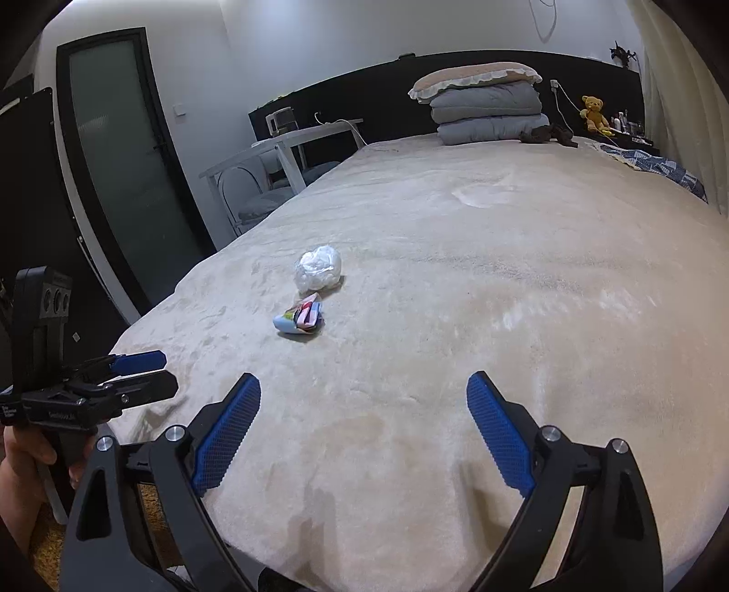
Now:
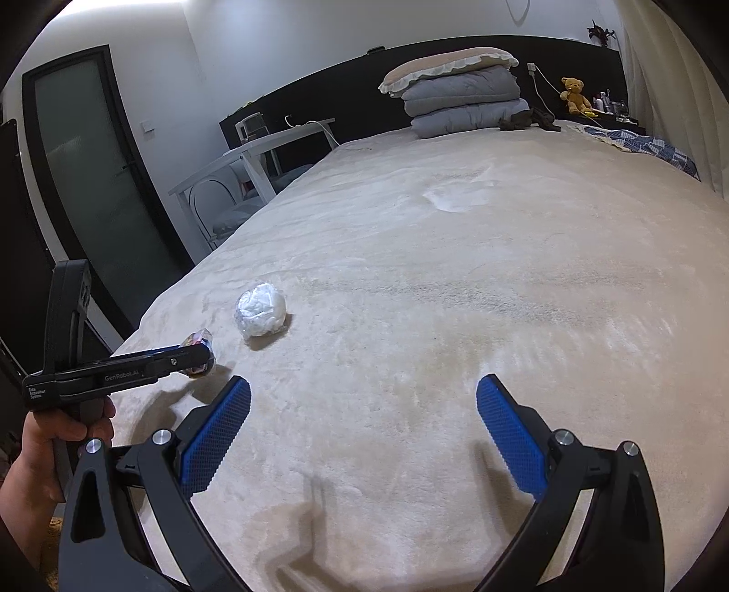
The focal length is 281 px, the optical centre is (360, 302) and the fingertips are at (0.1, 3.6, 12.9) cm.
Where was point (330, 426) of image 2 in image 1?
[387, 353]
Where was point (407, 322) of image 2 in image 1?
[445, 282]
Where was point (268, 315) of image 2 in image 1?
[327, 272]
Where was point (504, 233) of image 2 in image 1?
[521, 225]
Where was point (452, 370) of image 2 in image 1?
[482, 314]
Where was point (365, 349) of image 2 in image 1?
[412, 300]
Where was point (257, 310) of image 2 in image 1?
[318, 266]
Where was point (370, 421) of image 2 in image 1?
[420, 348]
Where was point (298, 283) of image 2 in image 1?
[349, 251]
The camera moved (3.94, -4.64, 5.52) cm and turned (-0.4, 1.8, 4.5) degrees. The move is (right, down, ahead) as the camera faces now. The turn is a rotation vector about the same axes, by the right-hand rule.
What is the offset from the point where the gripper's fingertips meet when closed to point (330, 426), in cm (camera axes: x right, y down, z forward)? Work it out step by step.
In image 1: (387, 353)
Lens distortion: too large to triangulate
Depth by eye ≈ 18.2 cm
Right of the camera ≈ -2.2 cm
Down from the camera ≈ 8.7 cm
From the fingertips = (right, down, depth) − fingertips = (-2.2, 8.7, 18.2) − (0.1, 3.6, 12.9) = (-2.3, 5.1, 5.3) cm
Between the fingers? no
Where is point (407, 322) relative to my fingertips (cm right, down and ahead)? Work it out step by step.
In image 1: (445, 282)
Lens distortion: small
Corrected for the turn = (445, 282) rotated by (0.4, -1.8, -4.5) degrees = (434, 274)
Parallax in y = 274 − 322 = -48 px
Pixels from centre = 274 − 302 = -28 px
Depth = (focal length × move down − pixels from centre × move ahead) ÷ parallax = (281 × (-4.64) − (-28) × 5.52) ÷ (-48) = (-1303.84 − (-154.56)) ÷ (-48) = -1149.28 ÷ (-48) = 23.9 cm
Right of the camera = (x − centre x) × depth ÷ focal length = (407 − 360) × 23.9 ÷ 281 = 4.0 cm
Down from the camera = (y − centre y) × depth ÷ focal length = (322 − 302) × 23.9 ÷ 281 = 1.7 cm
From the fingertips = (right, down, depth) − fingertips = (4.0, 1.7, 23.9) − (0.1, 3.6, 12.9) = (3.9, -1.9, 11.0) cm
Between the fingers? no
